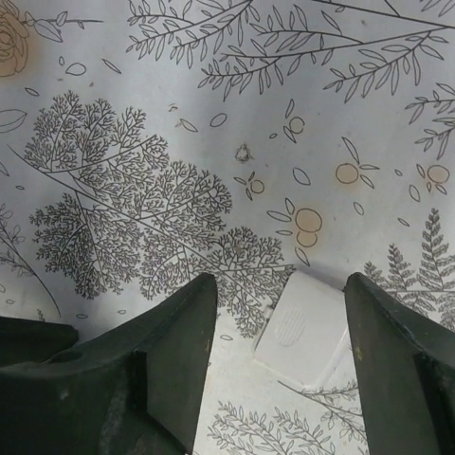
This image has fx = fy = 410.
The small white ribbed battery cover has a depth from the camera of 6.8 inches.
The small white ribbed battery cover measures 1.4 inches across.
